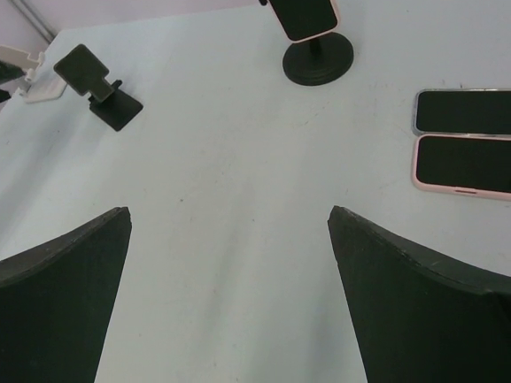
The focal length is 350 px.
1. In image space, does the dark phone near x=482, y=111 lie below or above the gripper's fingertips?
Above.
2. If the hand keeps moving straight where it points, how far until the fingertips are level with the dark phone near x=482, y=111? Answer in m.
0.237 metres.
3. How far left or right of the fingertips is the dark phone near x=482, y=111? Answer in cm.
30.3 centimetres right.
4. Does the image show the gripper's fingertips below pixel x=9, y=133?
Yes.
